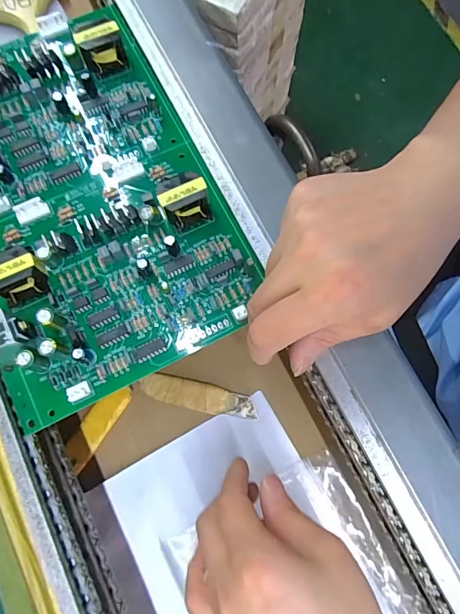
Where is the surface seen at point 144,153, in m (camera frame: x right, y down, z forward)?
(-0.055, -0.100, 0.269)

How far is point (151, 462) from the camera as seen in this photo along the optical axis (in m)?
0.31

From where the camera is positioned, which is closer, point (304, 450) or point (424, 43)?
point (304, 450)

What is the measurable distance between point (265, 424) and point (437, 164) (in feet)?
0.72

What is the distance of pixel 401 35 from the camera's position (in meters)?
1.30

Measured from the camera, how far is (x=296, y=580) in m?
0.17

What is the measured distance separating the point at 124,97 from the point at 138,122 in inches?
0.77

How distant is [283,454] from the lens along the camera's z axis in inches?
12.25

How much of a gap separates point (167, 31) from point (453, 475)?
13.13 inches

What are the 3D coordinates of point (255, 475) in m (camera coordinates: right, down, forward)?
(0.021, 0.134, 0.308)

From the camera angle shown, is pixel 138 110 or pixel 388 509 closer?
pixel 388 509

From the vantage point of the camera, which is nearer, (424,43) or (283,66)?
(283,66)

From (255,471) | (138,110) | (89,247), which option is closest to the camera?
(89,247)

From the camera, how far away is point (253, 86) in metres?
0.81

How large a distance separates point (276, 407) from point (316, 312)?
164 millimetres

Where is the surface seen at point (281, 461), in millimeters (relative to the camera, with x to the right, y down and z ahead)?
(41, 124, 311)

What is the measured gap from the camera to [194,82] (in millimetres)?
276

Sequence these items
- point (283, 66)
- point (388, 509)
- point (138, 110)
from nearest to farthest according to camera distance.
1. point (388, 509)
2. point (138, 110)
3. point (283, 66)

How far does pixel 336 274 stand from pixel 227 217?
108 millimetres

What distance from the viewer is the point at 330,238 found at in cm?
17.7

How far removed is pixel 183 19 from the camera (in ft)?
0.95

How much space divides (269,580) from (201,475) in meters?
0.14

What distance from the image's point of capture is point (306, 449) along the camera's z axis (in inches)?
12.23
